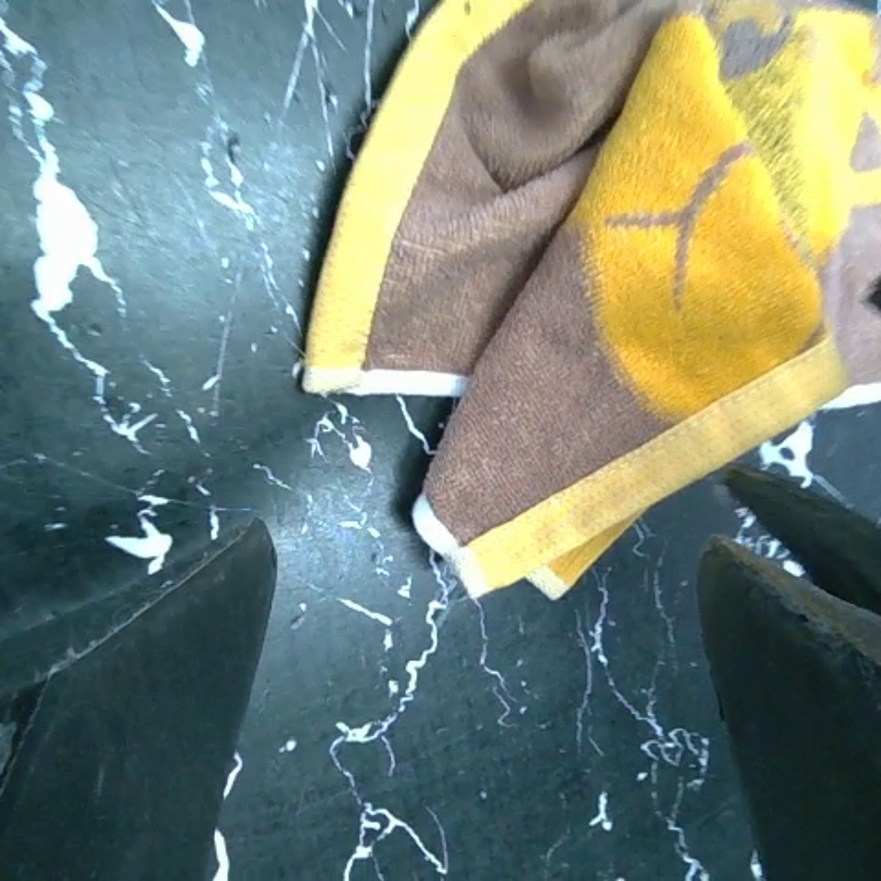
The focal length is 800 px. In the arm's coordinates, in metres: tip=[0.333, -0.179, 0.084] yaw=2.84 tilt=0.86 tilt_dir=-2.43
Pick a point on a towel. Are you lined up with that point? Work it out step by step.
Towel: at (637, 298)
Spot straight below the gripper: (342, 479)
Error right in the picture ≈ 0.065 m
Error up in the picture ≈ 0.046 m
Picture right, in the arm's axes = (cos(yaw), sin(yaw)) = (cos(2.84), sin(2.84)) = (-0.955, 0.297)
Picture up, in the arm's axes = (-sin(yaw), cos(yaw)) = (-0.297, -0.955)
Move = error right · picture right + error up · picture up = 0.065 · (-0.955, 0.297) + 0.046 · (-0.297, -0.955) = (-0.076, -0.025) m
Target = tip + move = (0.333, -0.179) + (-0.076, -0.025) = (0.257, -0.204) m
Distance to move = √((-0.076)² + (-0.025)²) = 0.080 m
Lined up (within 0.02 m)? 0.080 ≥ 0.02, so no
